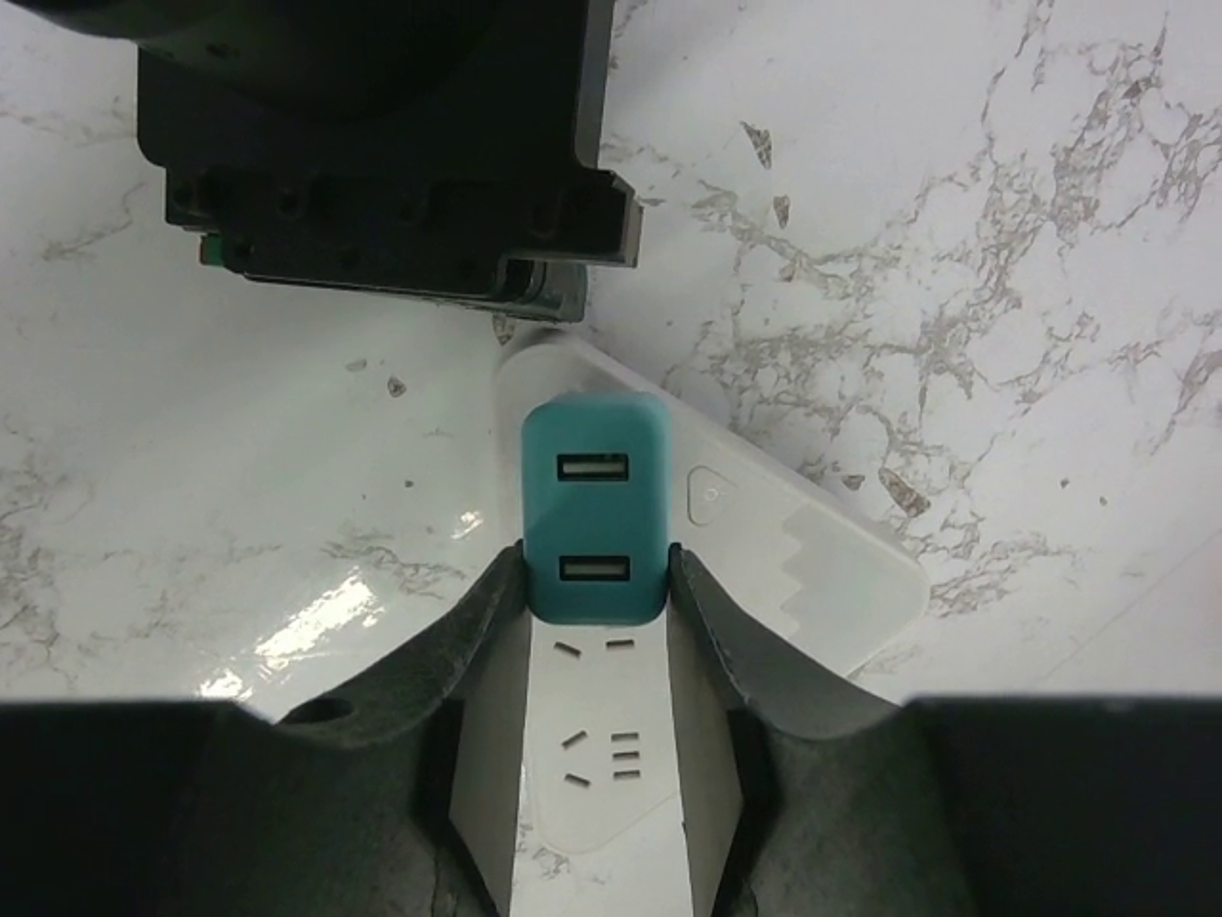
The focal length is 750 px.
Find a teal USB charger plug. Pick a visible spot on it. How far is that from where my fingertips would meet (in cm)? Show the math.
Where the fingertips would meet: pixel (597, 564), depth ≈ 14.9 cm
Teal USB charger plug: pixel (596, 449), depth ≈ 12.6 cm
Forward = object depth - fingertip depth = 12.6 - 14.9 = -2.3 cm
Right of the fingertips ≈ 0.0 cm
Down from the fingertips ≈ -2.2 cm
Straight-line distance = sqrt(forward^2 + right^2 + down^2) = sqrt((-2.3)^2 + 0.0^2 + (-2.2)^2) = 3.2 cm
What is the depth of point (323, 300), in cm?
19.3
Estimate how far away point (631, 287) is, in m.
0.215
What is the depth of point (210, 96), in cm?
11.1
